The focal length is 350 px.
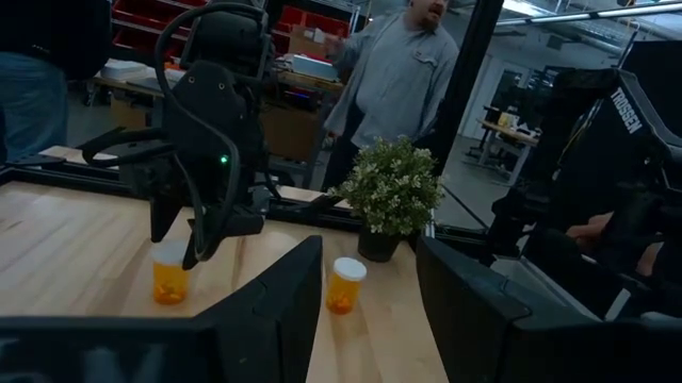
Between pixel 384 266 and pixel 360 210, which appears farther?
pixel 384 266

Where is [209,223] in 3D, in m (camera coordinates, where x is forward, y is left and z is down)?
(0.331, 0.129, 0.028)

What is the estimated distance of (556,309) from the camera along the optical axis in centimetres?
6.3

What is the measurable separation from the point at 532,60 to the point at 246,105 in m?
5.99

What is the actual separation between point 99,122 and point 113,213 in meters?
3.36

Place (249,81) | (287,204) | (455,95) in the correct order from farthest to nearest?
(287,204) > (455,95) > (249,81)

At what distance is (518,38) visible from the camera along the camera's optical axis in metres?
5.14

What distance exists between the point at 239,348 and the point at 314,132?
2825mm

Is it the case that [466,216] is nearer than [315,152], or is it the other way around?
[315,152]

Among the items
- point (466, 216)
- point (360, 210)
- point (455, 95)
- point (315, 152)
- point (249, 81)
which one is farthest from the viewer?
point (466, 216)

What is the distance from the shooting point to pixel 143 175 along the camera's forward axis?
312mm

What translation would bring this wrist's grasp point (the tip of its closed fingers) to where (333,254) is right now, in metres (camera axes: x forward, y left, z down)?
(0.507, 0.029, 0.088)

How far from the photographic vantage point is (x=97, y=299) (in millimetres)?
394

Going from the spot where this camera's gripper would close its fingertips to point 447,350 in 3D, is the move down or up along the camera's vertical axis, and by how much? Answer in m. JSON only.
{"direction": "down", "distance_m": 0.019}

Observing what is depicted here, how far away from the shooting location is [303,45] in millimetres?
3070

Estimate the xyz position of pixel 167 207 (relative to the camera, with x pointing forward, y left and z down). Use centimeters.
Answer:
(41.5, 21.2, 1.6)

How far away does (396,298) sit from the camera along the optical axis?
21.39 inches

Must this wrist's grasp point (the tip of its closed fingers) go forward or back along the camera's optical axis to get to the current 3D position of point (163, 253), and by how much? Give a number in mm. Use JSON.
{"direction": "forward", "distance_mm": 287}

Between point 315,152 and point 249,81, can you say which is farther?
point 315,152

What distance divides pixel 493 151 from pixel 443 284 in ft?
18.61

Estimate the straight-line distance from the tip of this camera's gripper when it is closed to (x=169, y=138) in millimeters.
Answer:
245

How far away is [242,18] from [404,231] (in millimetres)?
354

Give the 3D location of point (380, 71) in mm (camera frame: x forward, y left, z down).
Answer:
(1484, -162, -530)

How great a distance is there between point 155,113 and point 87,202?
2.17 metres

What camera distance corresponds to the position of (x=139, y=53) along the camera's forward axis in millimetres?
3833

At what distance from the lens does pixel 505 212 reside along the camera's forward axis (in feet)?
2.53

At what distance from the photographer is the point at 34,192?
0.56 meters
